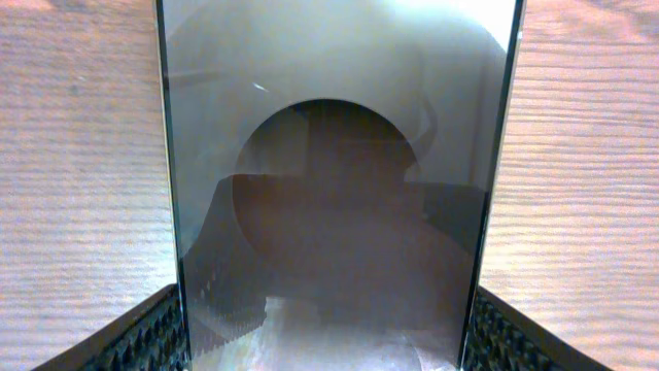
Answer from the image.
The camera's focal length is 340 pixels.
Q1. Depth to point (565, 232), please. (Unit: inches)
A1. 6.4 in

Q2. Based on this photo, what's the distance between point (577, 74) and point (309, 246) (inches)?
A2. 5.8 in

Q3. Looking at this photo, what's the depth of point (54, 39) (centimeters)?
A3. 11.9 cm

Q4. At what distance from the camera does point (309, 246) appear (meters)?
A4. 0.089 m

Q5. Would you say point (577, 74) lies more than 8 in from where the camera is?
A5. no

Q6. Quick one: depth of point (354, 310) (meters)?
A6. 0.091 m

